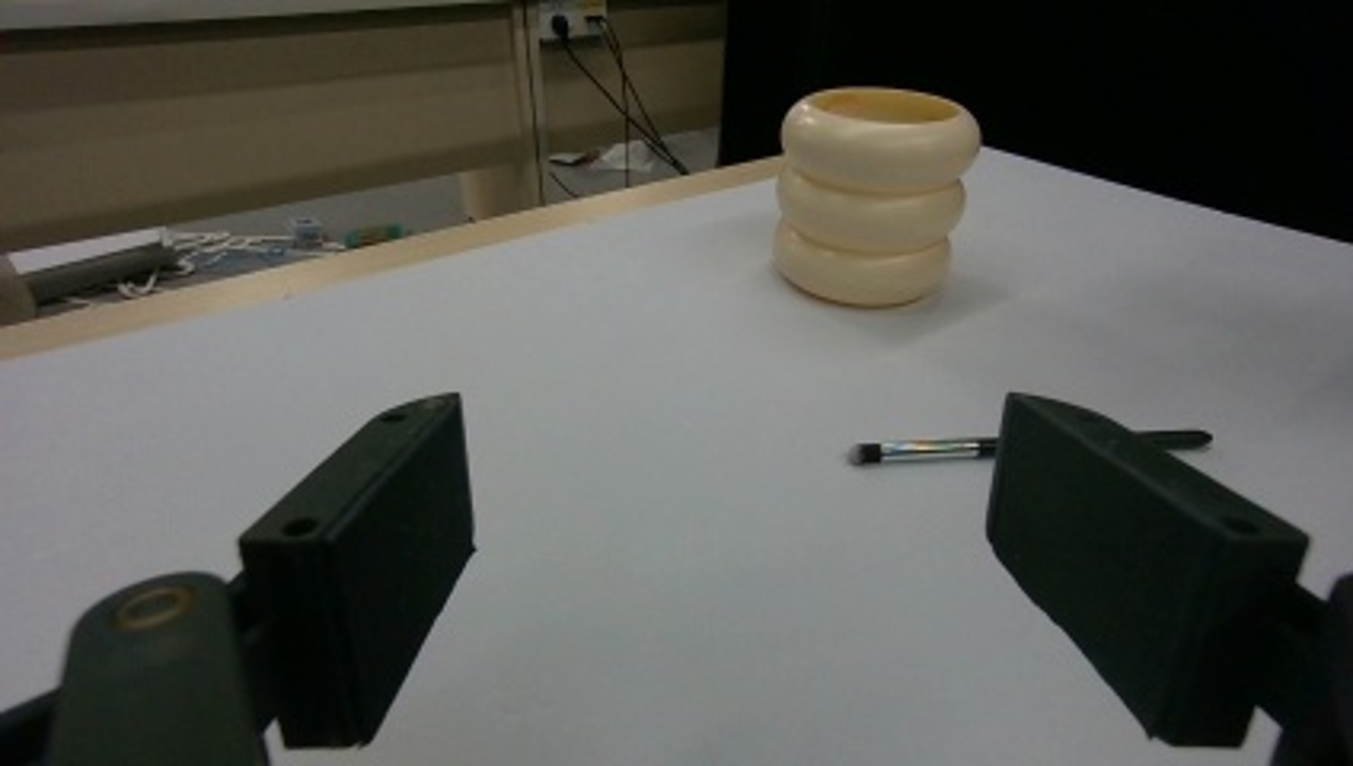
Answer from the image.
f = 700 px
**the holder, width**
98 mm

**Where along the depth axis is the holder, counting from the camera?**
350 mm

**I'm wondering how far the brush at column 962, row 448 is from the holder at column 875, row 193.**
140 mm

